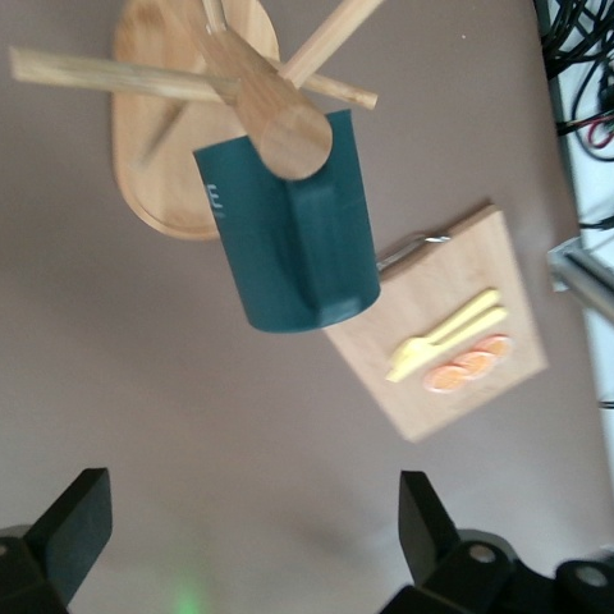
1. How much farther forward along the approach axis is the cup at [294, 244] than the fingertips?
34 millimeters more.
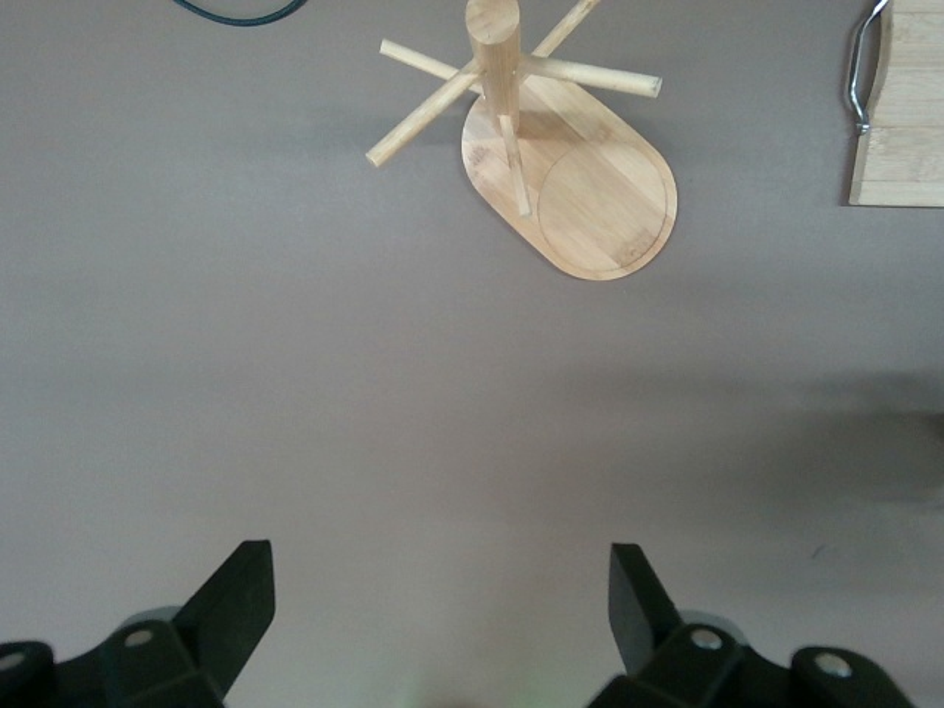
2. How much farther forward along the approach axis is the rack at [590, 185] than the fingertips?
383 millimeters more.
